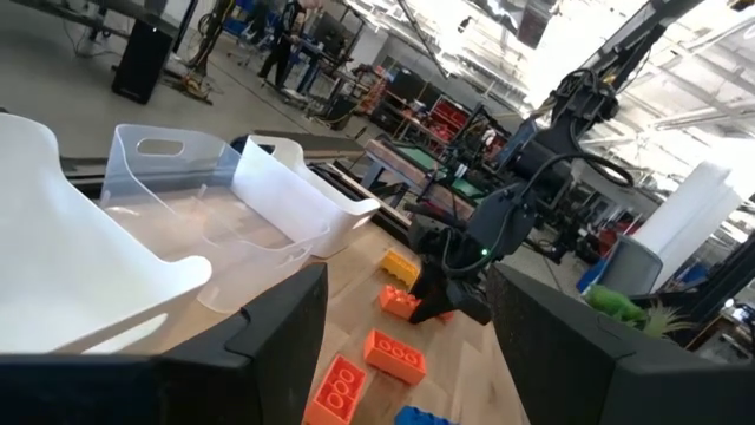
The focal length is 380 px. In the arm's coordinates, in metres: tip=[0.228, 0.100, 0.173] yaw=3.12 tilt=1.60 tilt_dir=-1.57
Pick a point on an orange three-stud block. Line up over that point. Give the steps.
Orange three-stud block: at (392, 355)
Where the gripper would land: below the picture
Offset right in the picture ≈ 0.104 m
Offset up in the picture ≈ 0.224 m
Picture right, in the arm's axes = (cos(yaw), sin(yaw)) = (cos(3.12), sin(3.12)) = (-1.000, 0.022)
Picture up, in the arm's axes = (-sin(yaw), cos(yaw)) = (-0.022, -1.000)
Move = offset right · picture right + offset up · picture up = 0.104 · (-1.000, 0.022) + 0.224 · (-0.022, -1.000) = (-0.109, -0.222) m
Goal = tip + move = (0.228, 0.100) + (-0.109, -0.222) = (0.119, -0.122) m
Distance to move = √((-0.109)² + (-0.222)²) = 0.247 m
Lined up before the move (within 0.02 m)? 0.247 ≥ 0.02, so no
